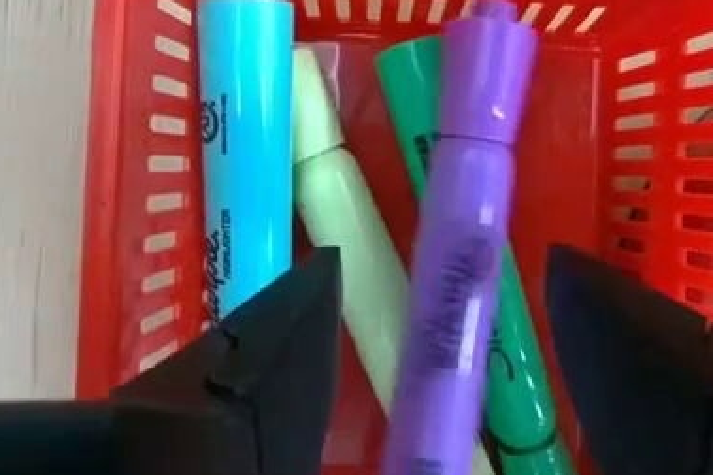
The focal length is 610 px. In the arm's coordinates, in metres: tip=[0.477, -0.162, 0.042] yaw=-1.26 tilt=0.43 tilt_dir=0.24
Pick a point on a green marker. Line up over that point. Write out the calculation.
Green marker: at (504, 353)
Where the gripper would land: (447, 261)
Offset right in the image ≈ 0.015 m
Offset up in the image ≈ -0.022 m
Image right, in the arm's axes = (cos(yaw), sin(yaw)) = (cos(-1.26), sin(-1.26)) = (0.306, -0.952)
Image up, in the arm's axes = (-sin(yaw), cos(yaw)) = (0.952, 0.306)
Move = offset right · image right + offset up · image up = 0.015 · (0.306, -0.952) + (-0.022) · (0.952, 0.306) = (-0.016, -0.021) m
Target = tip + move = (0.477, -0.162) + (-0.016, -0.021) = (0.461, -0.183) m
Distance to move = √((-0.016)² + (-0.021)²) = 0.026 m
Lined up before the move (within 0.02 m)? 0.026 ≥ 0.02, so no
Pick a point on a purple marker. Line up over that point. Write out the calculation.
Purple marker: at (457, 259)
Where the gripper would land: (447, 261)
Offset right in the image ≈ 0.002 m
Offset up in the image ≈ 0.000 m
Image right, in the arm's axes = (cos(yaw), sin(yaw)) = (cos(-1.26), sin(-1.26)) = (0.306, -0.952)
Image up, in the arm's axes = (-sin(yaw), cos(yaw)) = (0.952, 0.306)
Move = offset right · image right + offset up · image up = 0.002 · (0.306, -0.952) + 0.000 · (0.952, 0.306) = (0.001, -0.002) m
Target = tip + move = (0.477, -0.162) + (0.001, -0.002) = (0.478, -0.164) m
Distance to move = √(0.001² + (-0.002)²) = 0.002 m
Lined up before the move (within 0.02 m)? 0.002 < 0.02, so yes
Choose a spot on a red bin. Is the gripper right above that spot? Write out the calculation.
Red bin: at (165, 129)
Where the gripper would land: (447, 261)
Offset right in the image ≈ -0.051 m
Offset up in the image ≈ 0.025 m
Image right, in the arm's axes = (cos(yaw), sin(yaw)) = (cos(-1.26), sin(-1.26)) = (0.306, -0.952)
Image up, in the arm's axes = (-sin(yaw), cos(yaw)) = (0.952, 0.306)
Move = offset right · image right + offset up · image up = -0.051 · (0.306, -0.952) + 0.025 · (0.952, 0.306) = (0.008, 0.056) m
Target = tip + move = (0.477, -0.162) + (0.008, 0.056) = (0.485, -0.106) m
Distance to move = √(0.008² + 0.056²) = 0.057 m
Lined up (within 0.02 m)? 0.057 ≥ 0.02, so no
